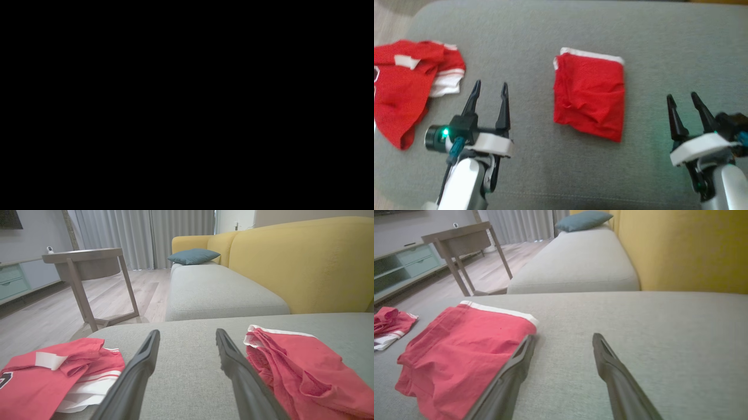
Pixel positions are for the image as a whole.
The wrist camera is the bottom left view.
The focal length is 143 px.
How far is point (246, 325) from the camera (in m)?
0.400
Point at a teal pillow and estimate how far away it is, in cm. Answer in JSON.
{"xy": [193, 255], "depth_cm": 160.8}
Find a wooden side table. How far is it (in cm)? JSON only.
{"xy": [84, 265], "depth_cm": 78.1}
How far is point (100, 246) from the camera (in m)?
3.305
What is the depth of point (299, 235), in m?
0.624
